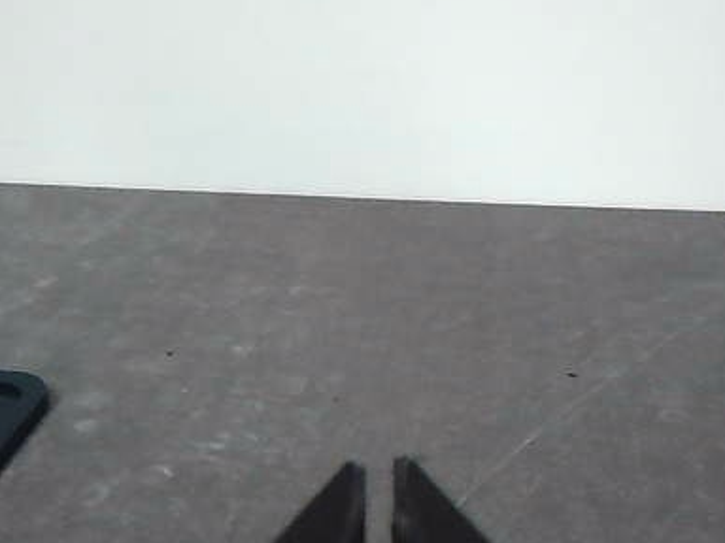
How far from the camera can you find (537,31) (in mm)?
681

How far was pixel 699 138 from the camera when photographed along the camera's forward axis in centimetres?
70.5

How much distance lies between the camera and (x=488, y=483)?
14.87 inches

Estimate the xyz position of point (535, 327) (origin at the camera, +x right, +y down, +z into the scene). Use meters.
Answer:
(0.106, 0.034, 0.520)

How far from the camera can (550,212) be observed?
0.717m

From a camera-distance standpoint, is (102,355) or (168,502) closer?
(168,502)

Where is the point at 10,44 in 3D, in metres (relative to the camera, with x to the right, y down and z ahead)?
(-0.291, -0.188, 0.719)

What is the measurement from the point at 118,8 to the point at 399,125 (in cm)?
24.6

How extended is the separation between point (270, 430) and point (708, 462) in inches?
8.14

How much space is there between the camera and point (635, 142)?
709 mm

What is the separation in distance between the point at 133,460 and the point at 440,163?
41.9cm

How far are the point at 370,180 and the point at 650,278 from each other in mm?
258

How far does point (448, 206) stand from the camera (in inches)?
28.66

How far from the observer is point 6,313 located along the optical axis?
527 mm

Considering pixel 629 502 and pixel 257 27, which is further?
pixel 257 27

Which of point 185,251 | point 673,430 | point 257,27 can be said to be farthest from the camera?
point 257,27

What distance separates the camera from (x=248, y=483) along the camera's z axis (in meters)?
0.376

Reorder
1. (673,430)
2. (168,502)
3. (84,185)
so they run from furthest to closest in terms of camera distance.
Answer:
(84,185) → (673,430) → (168,502)

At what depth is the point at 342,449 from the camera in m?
0.399

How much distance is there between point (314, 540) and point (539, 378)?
1.247 ft

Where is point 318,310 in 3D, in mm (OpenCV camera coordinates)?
(-28, 25, 539)

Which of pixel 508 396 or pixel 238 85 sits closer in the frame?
pixel 508 396

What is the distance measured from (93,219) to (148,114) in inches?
4.30
